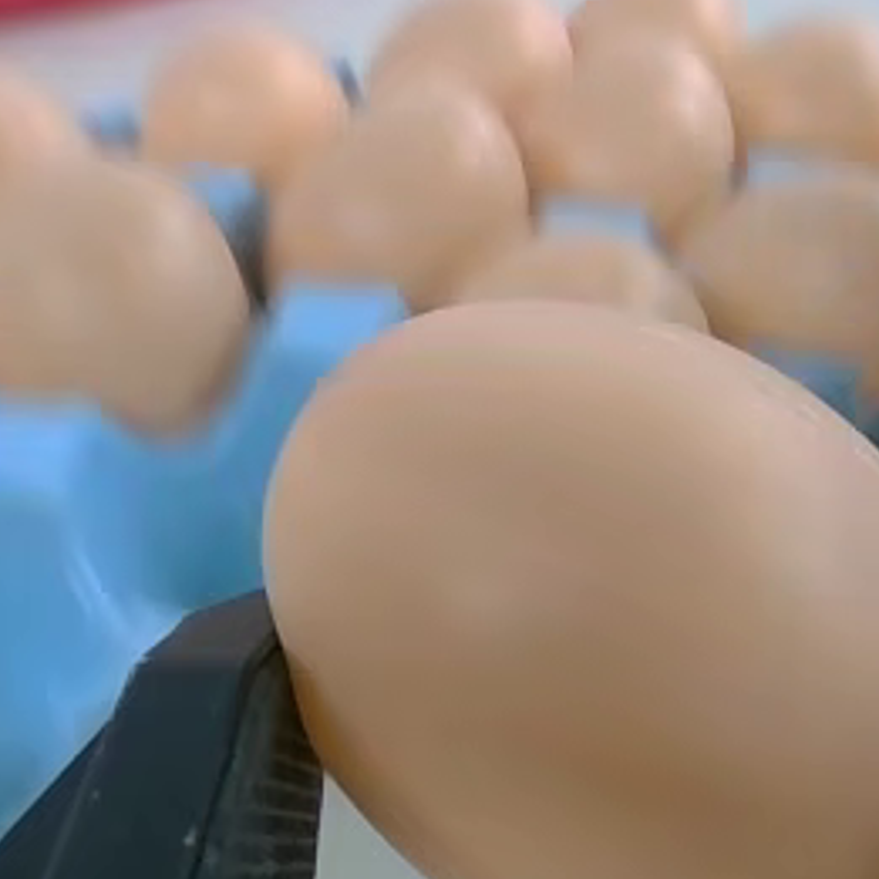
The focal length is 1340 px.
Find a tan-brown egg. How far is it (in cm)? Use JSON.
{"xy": [634, 638], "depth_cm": 7.6}
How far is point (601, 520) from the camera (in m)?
0.08
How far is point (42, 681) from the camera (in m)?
0.17
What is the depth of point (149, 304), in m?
0.18
